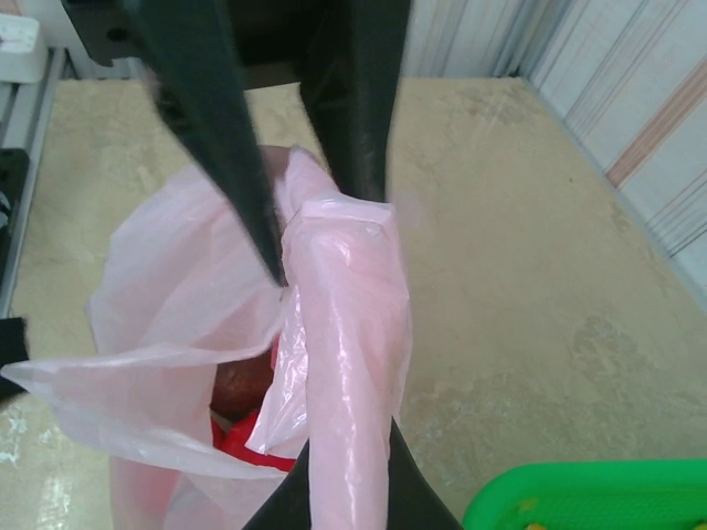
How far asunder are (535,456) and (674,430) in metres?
0.15

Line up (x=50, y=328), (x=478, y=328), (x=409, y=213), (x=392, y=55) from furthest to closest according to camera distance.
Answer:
(x=409, y=213) > (x=478, y=328) > (x=50, y=328) > (x=392, y=55)

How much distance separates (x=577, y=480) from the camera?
268mm

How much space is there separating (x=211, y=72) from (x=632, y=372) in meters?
0.49

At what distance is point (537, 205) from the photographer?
561 millimetres

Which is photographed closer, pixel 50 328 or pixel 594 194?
pixel 50 328

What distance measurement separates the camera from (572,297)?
480 millimetres

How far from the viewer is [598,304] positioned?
0.48 metres

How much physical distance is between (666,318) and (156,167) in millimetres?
603

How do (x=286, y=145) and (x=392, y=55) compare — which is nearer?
(x=392, y=55)

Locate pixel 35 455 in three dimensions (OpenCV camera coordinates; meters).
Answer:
(-0.231, 0.141, 0.316)

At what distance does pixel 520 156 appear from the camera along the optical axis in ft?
2.03

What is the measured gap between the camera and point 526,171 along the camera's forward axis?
59.9 centimetres

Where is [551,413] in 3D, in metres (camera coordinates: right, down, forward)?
(0.184, 0.138, 0.395)

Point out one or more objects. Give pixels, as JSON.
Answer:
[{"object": "strap handle", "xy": [348, 364]}]

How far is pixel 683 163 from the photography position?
1.786ft

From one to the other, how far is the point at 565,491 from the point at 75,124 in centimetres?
61.4

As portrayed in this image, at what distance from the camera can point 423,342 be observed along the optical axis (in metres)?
0.42
